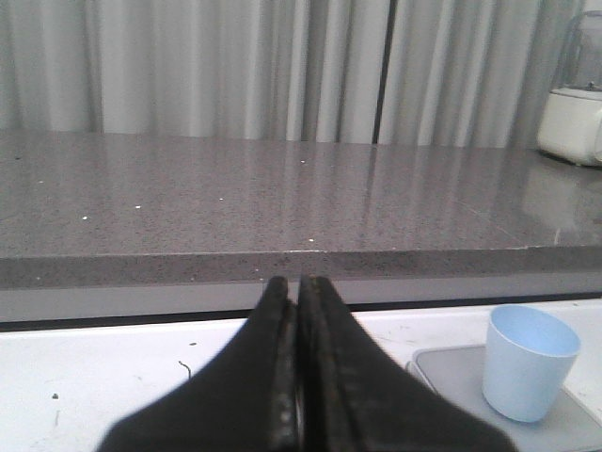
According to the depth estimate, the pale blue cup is 17.3 in from the camera.
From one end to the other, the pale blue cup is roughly 4.0 in.
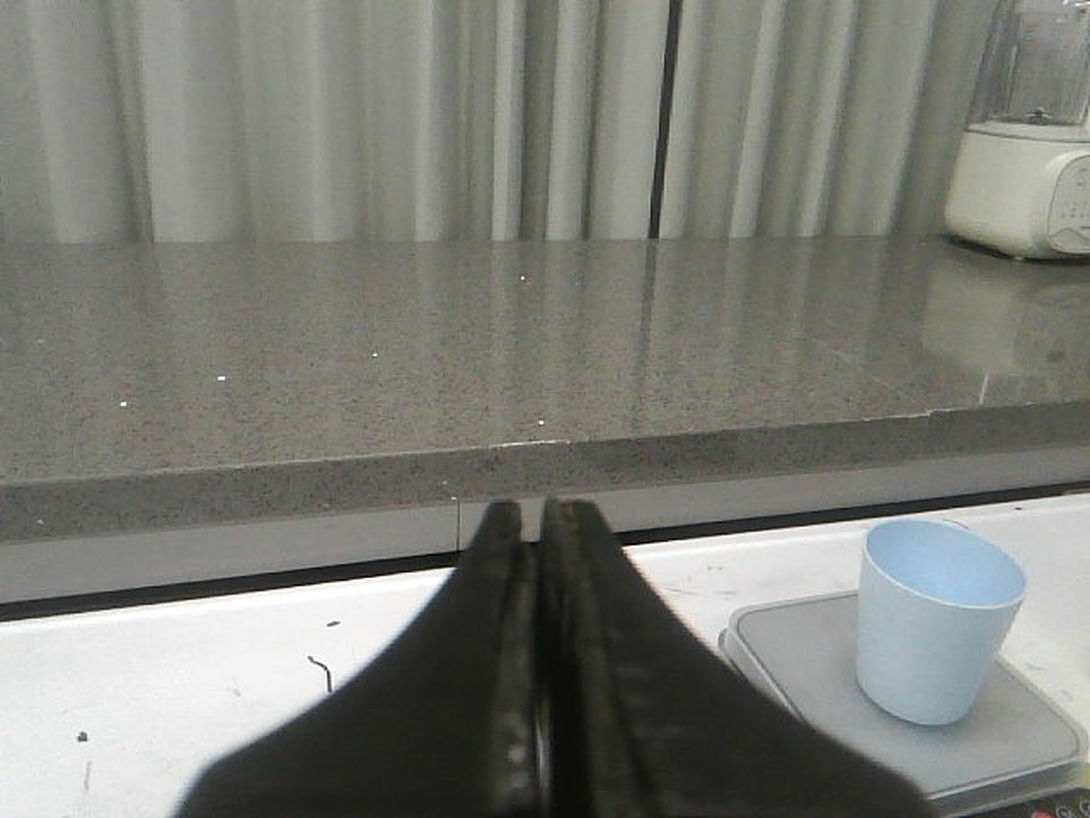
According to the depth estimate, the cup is 17.2 in from the camera.
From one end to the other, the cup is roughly 4.1 in.
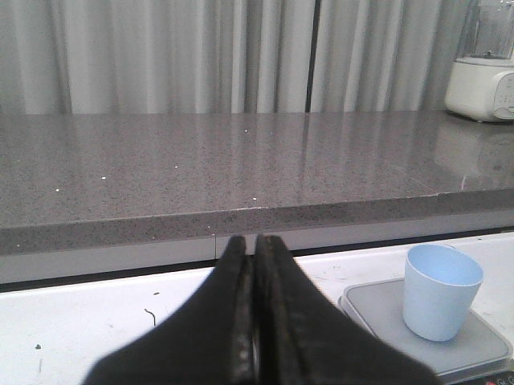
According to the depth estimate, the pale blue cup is 15.6 in from the camera.
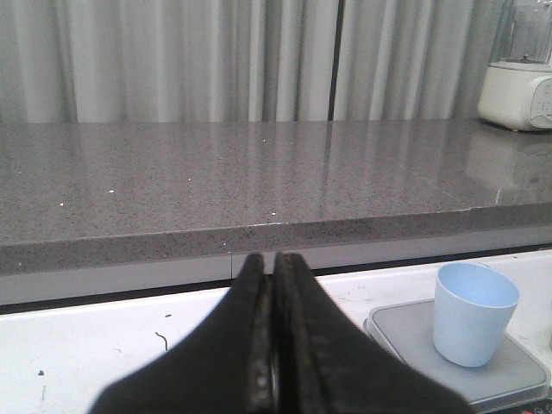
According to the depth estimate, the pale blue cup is 15.9 in from the camera.
